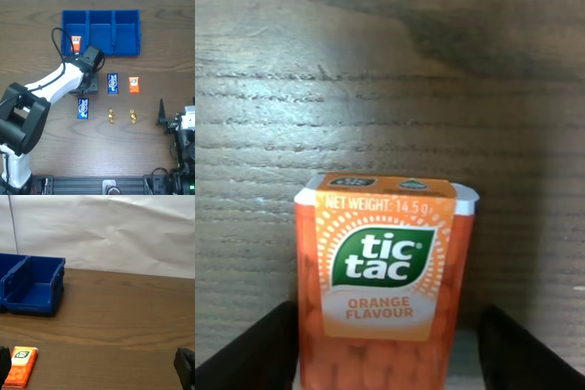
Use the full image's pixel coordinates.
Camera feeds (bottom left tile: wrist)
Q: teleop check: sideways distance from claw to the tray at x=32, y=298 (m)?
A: 0.156 m to the left, roughly.
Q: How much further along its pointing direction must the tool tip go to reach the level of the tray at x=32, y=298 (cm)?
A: Around 30.0 cm to go.
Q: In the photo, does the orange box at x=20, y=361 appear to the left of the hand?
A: yes
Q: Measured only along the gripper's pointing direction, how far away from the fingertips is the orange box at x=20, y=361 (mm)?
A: Around 106 mm forward.
